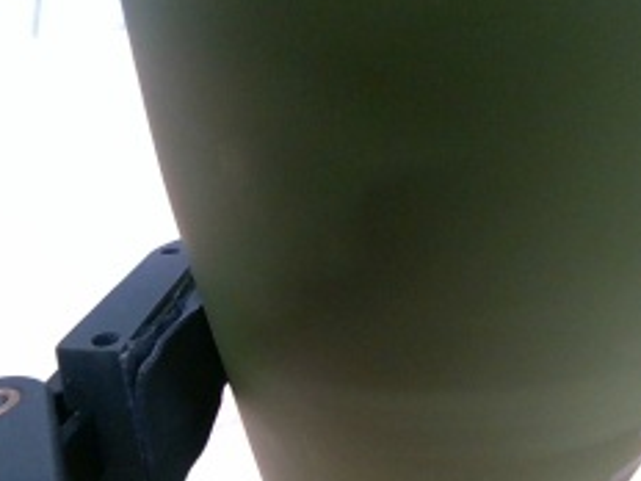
Q: Say the depth of pixel (120, 335).
A: 74mm, roughly.
Q: Could you check which is nearer to the camera, pixel (192, 366) or pixel (225, 435)?
A: Pixel (192, 366) is the nearer one.
Q: Which sits closer to the camera, pixel (109, 208) or pixel (40, 131), in this frame?
A: Looks like pixel (109, 208).
Q: Tell me the distance from the viewpoint to pixel (139, 172).
A: Close to 337mm.
Q: Let me know the depth of pixel (23, 64).
A: About 428mm.
Q: From pixel (192, 366), how far is pixel (225, 435)?
A: Somewhere around 147mm.
